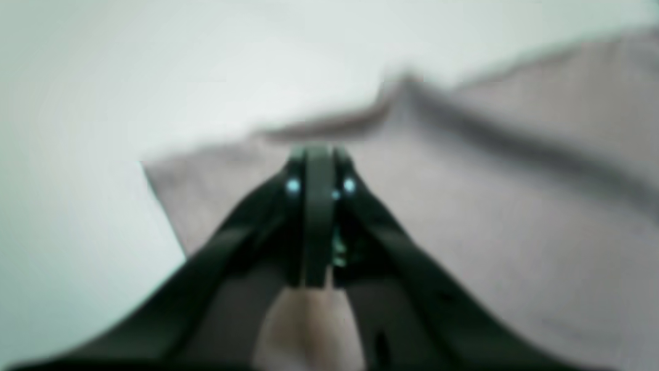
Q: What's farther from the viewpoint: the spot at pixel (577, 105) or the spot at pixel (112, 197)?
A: spot at pixel (577, 105)
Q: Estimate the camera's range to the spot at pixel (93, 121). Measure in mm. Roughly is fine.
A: 180
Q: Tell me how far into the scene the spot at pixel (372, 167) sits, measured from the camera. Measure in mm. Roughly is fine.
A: 206
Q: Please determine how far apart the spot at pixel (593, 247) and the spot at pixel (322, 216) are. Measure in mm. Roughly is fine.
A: 212
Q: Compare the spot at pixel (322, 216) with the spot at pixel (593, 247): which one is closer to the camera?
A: spot at pixel (322, 216)
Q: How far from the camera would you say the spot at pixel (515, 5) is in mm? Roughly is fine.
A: 272
